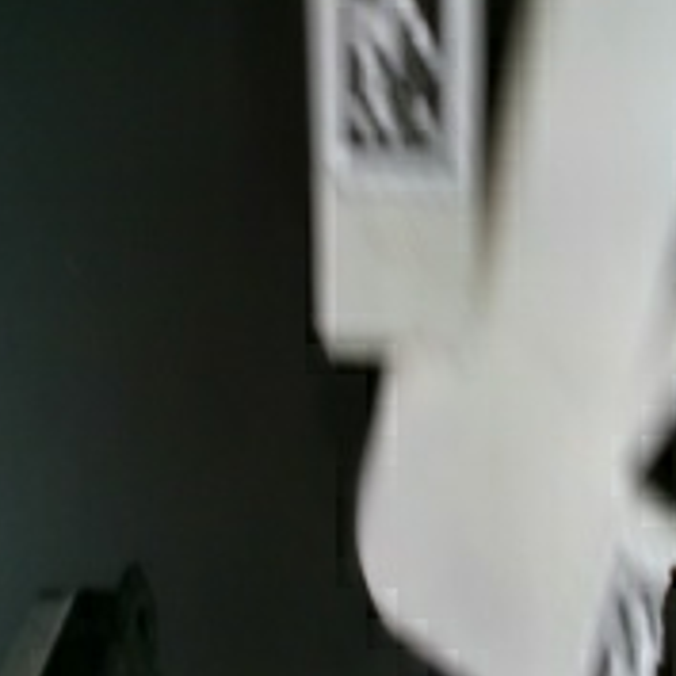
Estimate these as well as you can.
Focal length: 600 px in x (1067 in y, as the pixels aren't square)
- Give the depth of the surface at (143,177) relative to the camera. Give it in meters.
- 0.146 m from the camera.
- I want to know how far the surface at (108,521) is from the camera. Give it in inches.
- Estimated at 6.2 in.
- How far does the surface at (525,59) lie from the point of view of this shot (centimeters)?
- Roughly 11.5 cm.
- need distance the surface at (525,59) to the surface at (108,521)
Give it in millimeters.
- Approximately 118 mm.
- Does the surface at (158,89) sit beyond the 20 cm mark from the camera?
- no
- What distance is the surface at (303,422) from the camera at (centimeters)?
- 15.1 cm.
